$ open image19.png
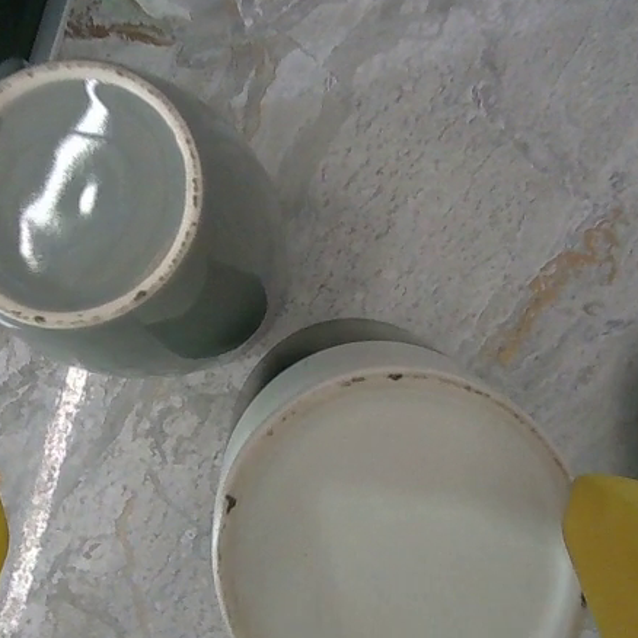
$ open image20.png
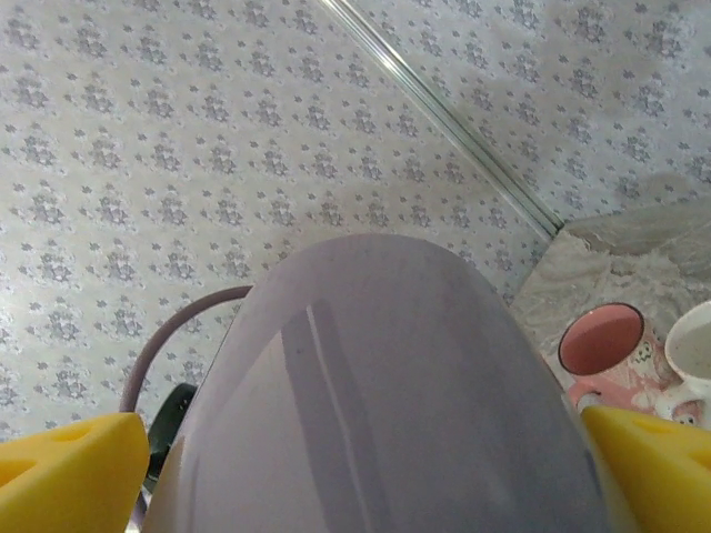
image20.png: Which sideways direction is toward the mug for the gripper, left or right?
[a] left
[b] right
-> b
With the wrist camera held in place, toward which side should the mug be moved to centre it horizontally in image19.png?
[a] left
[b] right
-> b
